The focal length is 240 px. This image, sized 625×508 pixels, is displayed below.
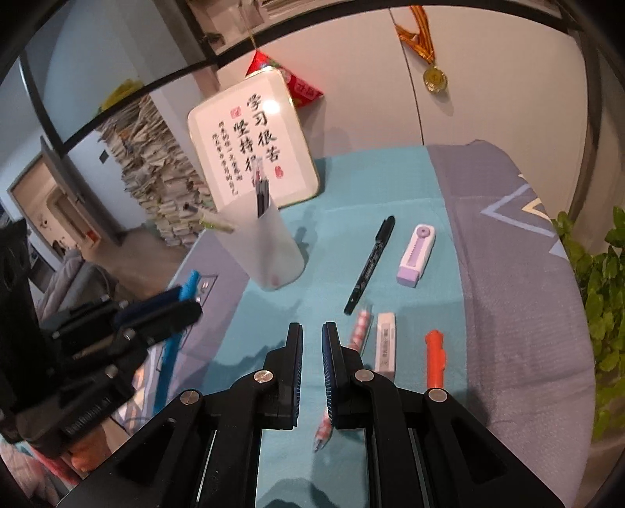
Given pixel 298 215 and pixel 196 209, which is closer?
pixel 196 209

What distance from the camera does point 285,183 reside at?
0.375m

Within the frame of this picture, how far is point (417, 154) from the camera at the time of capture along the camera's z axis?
37.1 centimetres

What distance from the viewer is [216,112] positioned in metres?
0.334

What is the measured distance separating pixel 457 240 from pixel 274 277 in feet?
0.700

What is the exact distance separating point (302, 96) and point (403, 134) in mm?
279

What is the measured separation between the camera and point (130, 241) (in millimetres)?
2306

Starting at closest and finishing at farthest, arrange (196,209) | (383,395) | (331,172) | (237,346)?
(383,395) → (196,209) → (237,346) → (331,172)

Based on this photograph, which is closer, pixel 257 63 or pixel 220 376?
pixel 220 376

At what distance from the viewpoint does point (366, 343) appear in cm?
20.3

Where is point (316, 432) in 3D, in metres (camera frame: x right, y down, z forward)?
(0.004, 0.135, 0.163)

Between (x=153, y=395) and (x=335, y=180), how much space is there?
435mm

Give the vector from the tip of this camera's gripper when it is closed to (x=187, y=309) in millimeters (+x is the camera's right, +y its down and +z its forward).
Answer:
(-76, -11, 2)

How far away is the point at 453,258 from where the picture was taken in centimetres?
22.3

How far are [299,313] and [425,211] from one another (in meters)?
0.201

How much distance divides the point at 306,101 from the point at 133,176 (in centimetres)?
120.9

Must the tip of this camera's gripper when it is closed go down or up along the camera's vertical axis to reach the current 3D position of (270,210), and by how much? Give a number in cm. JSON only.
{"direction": "up", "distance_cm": 9.1}

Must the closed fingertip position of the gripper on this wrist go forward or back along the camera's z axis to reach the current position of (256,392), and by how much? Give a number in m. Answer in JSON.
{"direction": "back", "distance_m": 0.059}

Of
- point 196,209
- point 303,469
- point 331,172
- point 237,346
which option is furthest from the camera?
point 331,172

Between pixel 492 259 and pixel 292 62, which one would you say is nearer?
pixel 492 259

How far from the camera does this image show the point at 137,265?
1.765 metres

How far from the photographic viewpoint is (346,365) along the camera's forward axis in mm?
90

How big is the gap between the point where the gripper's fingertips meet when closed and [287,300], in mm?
140

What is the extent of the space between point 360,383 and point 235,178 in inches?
15.37

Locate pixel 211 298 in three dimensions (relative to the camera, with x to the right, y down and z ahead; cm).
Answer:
(-13.8, 4.4, 31.3)

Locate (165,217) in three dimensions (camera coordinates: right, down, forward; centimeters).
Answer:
(-94.7, -32.3, 134.6)

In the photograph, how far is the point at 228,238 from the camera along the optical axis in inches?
8.77
